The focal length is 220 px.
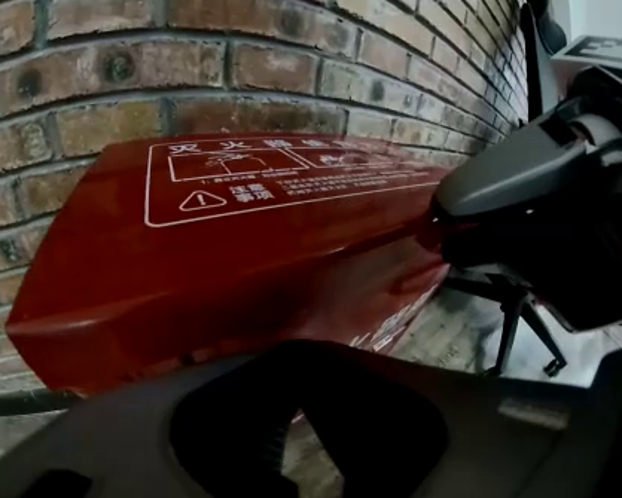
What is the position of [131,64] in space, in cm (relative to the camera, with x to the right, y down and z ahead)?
(-16.5, -17.3, 13.2)

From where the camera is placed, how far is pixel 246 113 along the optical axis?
0.751 feet

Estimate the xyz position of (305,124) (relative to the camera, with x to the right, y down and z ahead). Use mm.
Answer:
(-5, -171, 280)

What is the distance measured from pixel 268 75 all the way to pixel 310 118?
8.3cm

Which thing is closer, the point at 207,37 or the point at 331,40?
the point at 207,37

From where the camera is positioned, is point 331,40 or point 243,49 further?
point 331,40

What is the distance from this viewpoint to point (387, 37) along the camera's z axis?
25.5 cm

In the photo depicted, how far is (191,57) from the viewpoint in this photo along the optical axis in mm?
159

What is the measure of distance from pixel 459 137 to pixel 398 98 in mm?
334

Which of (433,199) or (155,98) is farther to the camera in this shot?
(155,98)

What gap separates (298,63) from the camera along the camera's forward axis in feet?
0.727

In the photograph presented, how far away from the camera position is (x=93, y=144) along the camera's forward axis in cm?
15.1

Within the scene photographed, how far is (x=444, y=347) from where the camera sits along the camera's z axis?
0.676 meters

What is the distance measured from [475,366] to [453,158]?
66.6cm

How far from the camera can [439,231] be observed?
0.131 metres

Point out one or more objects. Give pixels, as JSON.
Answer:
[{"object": "lid", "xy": [228, 259]}]

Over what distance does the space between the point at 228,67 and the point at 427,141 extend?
0.459 meters

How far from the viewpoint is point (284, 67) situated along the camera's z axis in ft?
0.713
